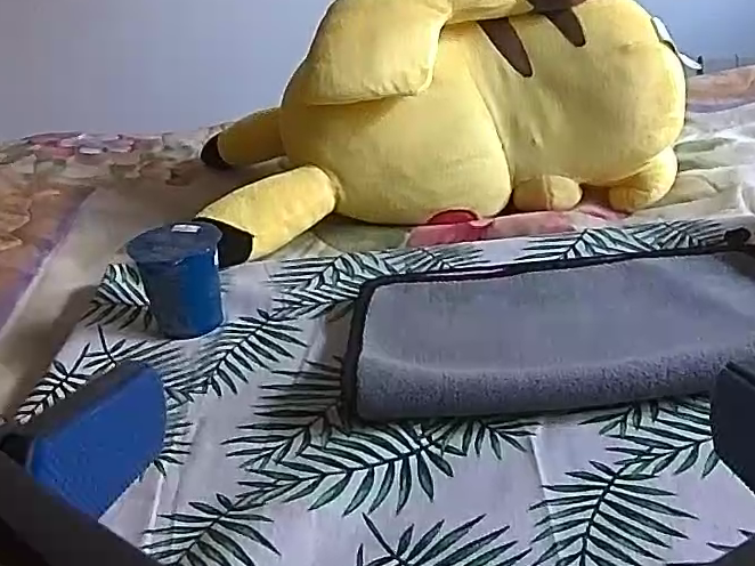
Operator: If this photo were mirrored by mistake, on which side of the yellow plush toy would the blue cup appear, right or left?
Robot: right
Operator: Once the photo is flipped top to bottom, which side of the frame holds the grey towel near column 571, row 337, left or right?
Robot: right
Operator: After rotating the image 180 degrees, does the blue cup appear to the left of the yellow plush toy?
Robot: no
